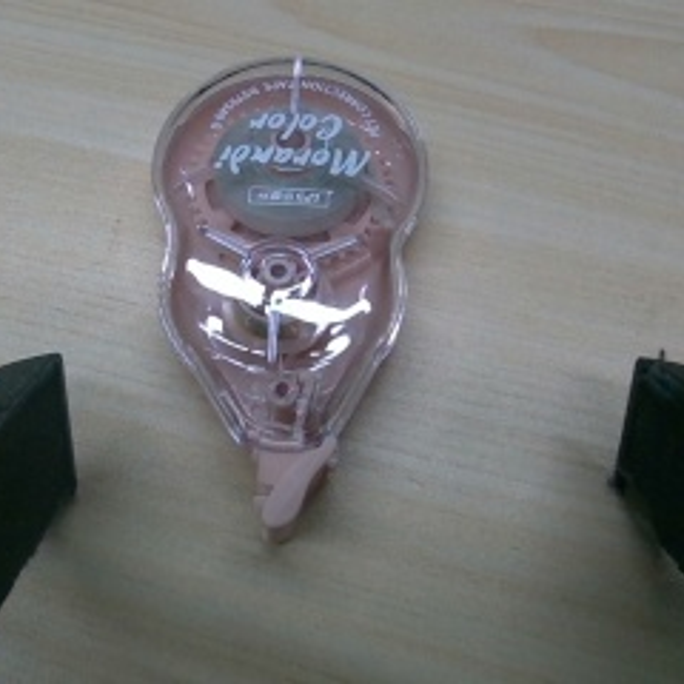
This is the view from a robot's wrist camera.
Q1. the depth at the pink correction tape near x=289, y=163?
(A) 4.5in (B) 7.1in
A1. A

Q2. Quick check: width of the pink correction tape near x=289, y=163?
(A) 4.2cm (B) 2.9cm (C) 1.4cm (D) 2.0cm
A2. A

